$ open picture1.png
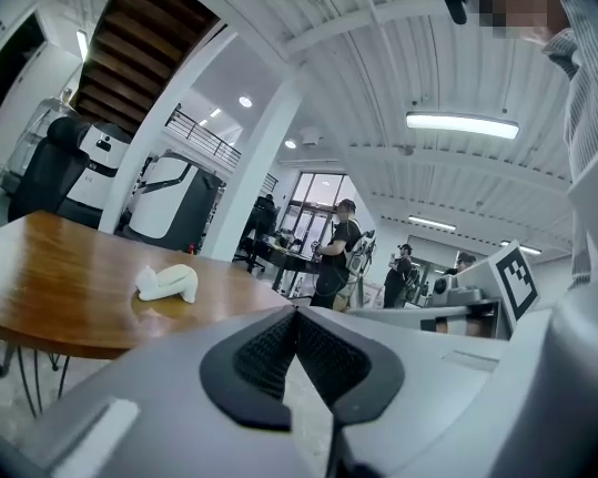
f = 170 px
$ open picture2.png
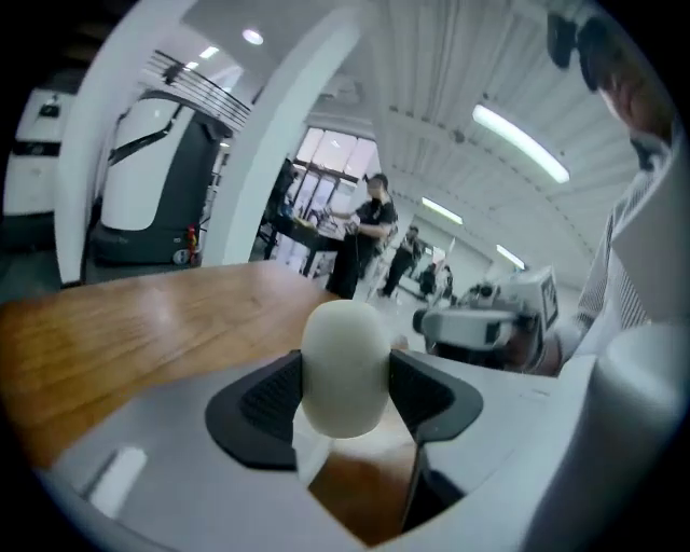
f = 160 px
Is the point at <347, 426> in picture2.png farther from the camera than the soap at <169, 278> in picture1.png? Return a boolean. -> false
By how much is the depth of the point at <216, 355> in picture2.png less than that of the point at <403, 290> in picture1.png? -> 3.0 metres
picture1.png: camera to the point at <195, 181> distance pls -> 1.4 metres
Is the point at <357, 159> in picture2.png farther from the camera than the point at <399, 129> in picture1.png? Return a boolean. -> true
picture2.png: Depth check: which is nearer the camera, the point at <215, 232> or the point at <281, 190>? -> the point at <215, 232>
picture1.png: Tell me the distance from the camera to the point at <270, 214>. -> 2.5 metres
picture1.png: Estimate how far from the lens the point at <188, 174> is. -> 1.3 metres
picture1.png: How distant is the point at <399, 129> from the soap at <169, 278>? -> 2.8 metres
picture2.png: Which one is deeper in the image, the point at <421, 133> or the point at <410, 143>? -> the point at <410, 143>
